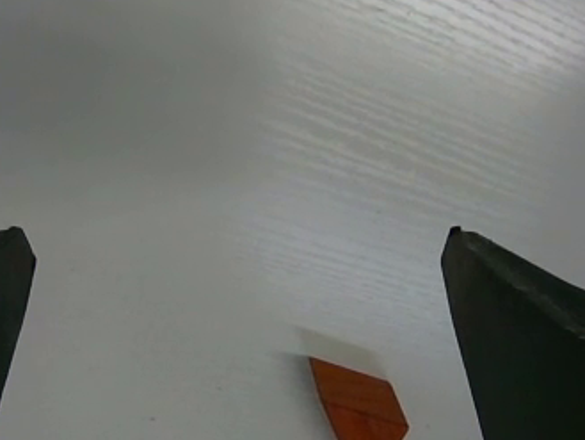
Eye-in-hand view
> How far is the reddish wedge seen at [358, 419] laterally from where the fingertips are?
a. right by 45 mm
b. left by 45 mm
a.
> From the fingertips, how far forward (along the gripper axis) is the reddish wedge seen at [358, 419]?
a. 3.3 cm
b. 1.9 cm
b.
